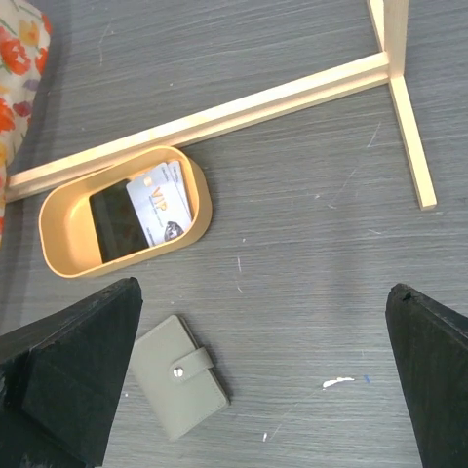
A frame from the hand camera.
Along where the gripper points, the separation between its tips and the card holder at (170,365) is 3.7 inches.
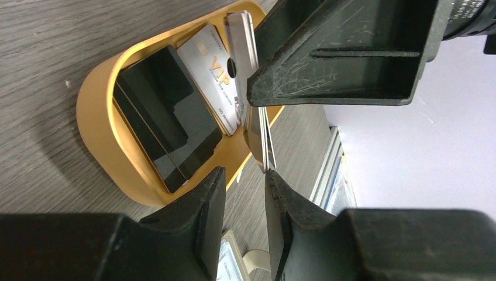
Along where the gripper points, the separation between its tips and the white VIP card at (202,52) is 4.1 inches.
